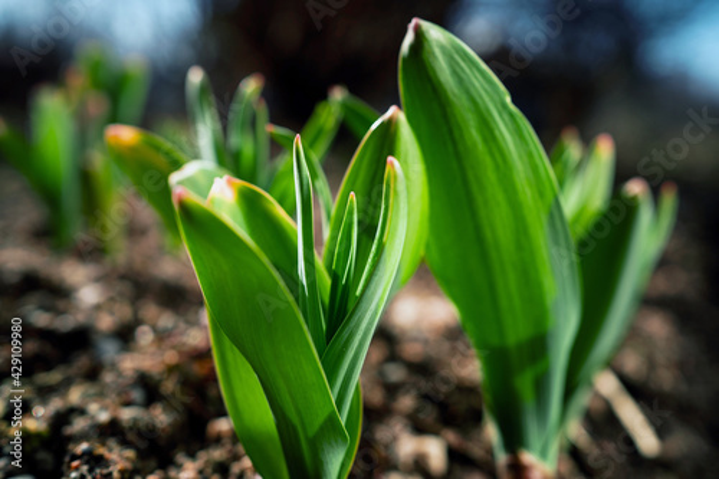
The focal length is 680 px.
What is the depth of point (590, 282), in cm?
19.3
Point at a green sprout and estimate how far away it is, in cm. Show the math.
Pixel: (525, 245)
Opposite edges: (434, 25), (551, 473)
Span in the image = sqrt((551 - 434)^2 + (473 - 25)^2) = 463 px
Real span ≈ 11.5 cm
Depth = focal length * real span / span in the image = 680 * 11.5 / 463 = 16.9 cm
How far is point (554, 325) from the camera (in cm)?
17.0
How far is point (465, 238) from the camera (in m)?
0.164
